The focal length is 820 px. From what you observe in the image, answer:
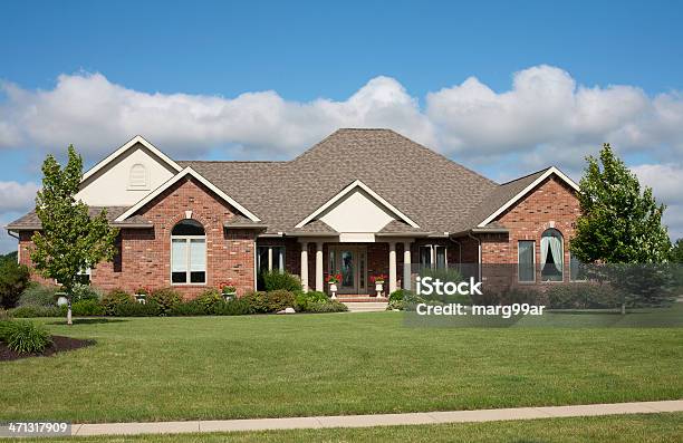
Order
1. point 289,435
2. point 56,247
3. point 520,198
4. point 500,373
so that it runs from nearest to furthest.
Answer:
point 289,435, point 500,373, point 56,247, point 520,198

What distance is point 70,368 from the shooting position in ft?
49.2

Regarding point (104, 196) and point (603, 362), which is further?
point (104, 196)

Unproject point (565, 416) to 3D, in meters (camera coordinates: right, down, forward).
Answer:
(3.08, 2.69, 11.30)

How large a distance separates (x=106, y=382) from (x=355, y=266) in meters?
24.6

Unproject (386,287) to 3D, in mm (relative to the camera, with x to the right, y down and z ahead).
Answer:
(2081, 3031, 37812)

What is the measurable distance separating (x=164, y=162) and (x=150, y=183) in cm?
119

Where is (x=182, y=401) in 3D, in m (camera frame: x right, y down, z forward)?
(-2.46, 2.77, 12.68)

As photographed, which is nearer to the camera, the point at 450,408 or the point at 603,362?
the point at 450,408

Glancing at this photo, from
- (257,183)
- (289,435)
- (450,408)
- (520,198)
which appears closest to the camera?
(289,435)

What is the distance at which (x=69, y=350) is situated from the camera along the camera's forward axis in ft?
52.9

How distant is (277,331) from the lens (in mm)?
21984

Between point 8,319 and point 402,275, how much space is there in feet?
74.7

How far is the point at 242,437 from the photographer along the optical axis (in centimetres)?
1016

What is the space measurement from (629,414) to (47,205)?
1931 cm

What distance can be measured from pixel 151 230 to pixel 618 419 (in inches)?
993

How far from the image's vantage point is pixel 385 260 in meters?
38.1

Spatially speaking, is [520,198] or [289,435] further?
[520,198]

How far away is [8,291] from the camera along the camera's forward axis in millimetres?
33406

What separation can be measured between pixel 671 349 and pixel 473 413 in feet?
24.9

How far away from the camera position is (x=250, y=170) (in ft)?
139

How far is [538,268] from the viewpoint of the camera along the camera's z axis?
34906 mm

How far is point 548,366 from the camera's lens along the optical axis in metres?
15.6
